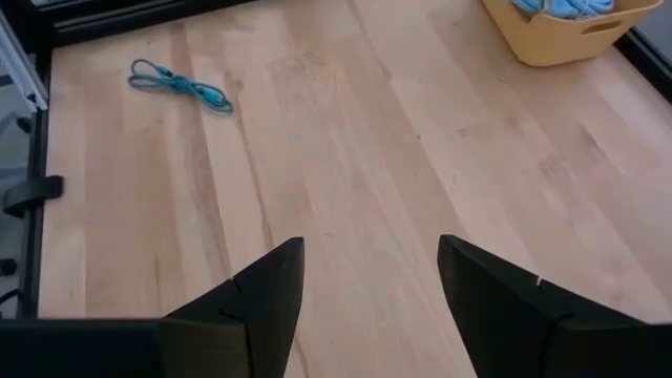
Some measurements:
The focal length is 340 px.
the yellow bin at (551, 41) ahead of fingertips along the gripper's axis - 32.9cm
alignment offset from the gripper's centerline to the yellow bin - right 23.5cm; up 8.1cm
